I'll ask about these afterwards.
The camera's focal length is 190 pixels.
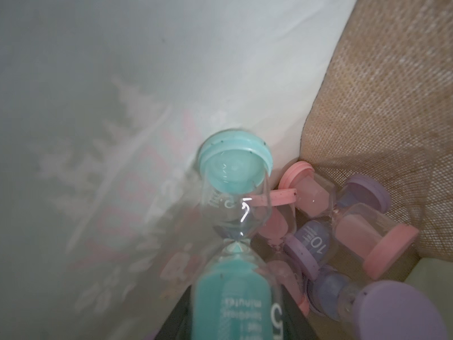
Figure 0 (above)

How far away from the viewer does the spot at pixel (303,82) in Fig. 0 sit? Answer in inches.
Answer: 3.5
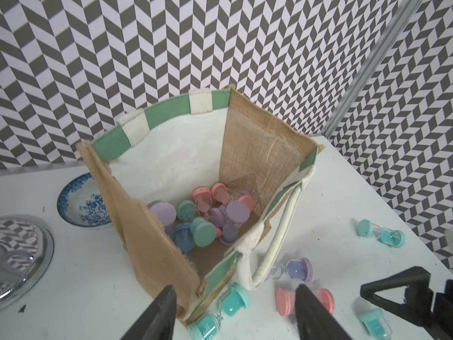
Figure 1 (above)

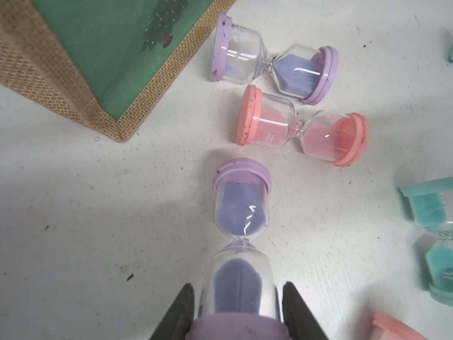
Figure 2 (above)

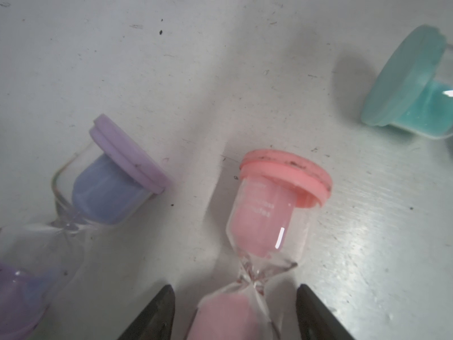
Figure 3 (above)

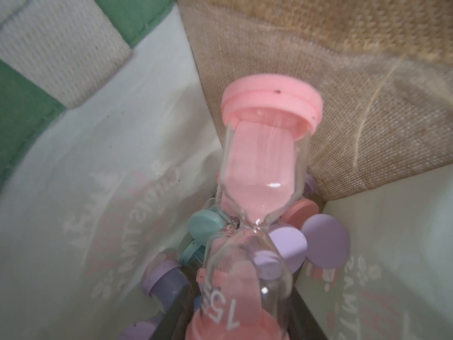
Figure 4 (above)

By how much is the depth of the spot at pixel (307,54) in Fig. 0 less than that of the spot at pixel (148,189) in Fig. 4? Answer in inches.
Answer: 2.9
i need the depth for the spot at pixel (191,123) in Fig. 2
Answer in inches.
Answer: 6.9
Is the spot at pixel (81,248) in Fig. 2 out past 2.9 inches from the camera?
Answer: yes
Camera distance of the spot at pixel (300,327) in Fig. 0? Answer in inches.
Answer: 2.5
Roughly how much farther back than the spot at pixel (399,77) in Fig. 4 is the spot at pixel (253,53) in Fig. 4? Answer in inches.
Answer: 0.8
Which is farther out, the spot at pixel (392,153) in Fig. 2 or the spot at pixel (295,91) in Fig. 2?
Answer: spot at pixel (392,153) in Fig. 2
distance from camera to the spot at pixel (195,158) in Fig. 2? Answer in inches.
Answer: 6.6
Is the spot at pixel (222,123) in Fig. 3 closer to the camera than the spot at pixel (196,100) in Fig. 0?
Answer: no
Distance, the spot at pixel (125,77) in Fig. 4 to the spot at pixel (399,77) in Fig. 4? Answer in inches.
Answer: 4.6
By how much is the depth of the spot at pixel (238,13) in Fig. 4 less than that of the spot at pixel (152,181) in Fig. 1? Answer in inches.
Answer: 8.6
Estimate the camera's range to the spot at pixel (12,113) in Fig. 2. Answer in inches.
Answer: 5.8
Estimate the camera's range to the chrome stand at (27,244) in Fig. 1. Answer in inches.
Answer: 11.9
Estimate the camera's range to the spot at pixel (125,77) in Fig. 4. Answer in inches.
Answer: 3.7
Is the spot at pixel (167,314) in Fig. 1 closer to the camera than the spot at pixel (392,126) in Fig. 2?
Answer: yes
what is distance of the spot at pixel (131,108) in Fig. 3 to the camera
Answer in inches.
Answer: 5.4
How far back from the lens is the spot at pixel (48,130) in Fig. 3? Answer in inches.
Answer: 5.4
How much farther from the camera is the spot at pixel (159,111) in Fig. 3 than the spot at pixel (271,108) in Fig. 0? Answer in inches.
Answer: 1.7
